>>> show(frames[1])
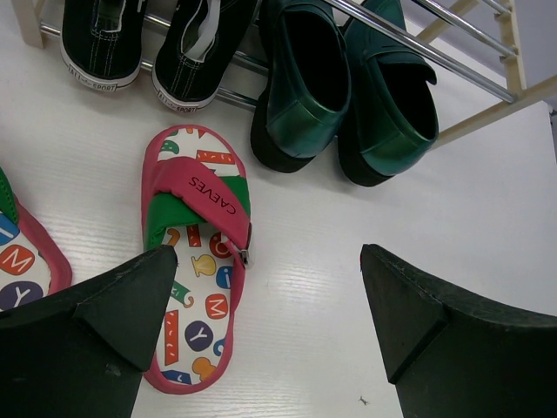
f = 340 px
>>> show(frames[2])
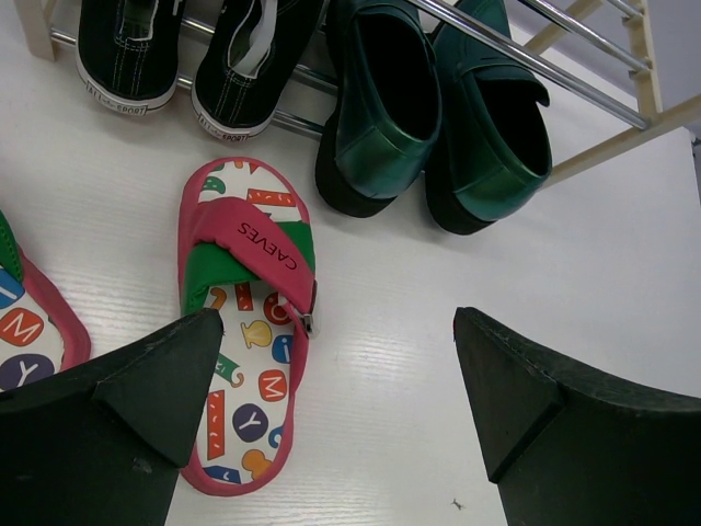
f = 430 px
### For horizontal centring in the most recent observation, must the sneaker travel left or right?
Right.

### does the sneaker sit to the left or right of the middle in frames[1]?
Left.

